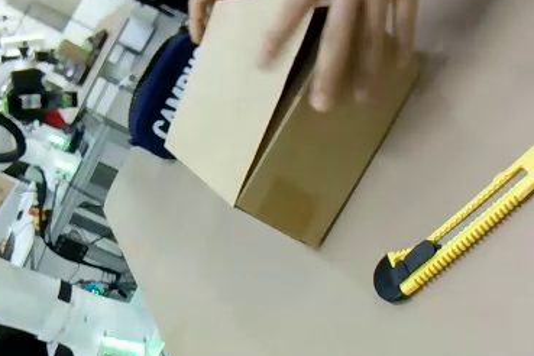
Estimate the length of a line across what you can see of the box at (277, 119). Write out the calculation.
True span ≈ 15.0 cm
Edge pixels: (234, 206), (319, 35)
Apparent span = √((319 − 234)² + (206 − 35)²) = 191 px
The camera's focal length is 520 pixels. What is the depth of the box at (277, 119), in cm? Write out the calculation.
Distance from the camera = focal length × true span ÷ apparent span = 520 × 15.0 ÷ 191 = 40.8 cm
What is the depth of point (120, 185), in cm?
105.4
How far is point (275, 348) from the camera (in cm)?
43.5
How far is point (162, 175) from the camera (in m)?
0.851
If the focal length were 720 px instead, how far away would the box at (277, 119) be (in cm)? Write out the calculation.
Distance from the camera = focal length × true span ÷ apparent span = 720 × 15.0 ÷ 191 = 56.5 cm
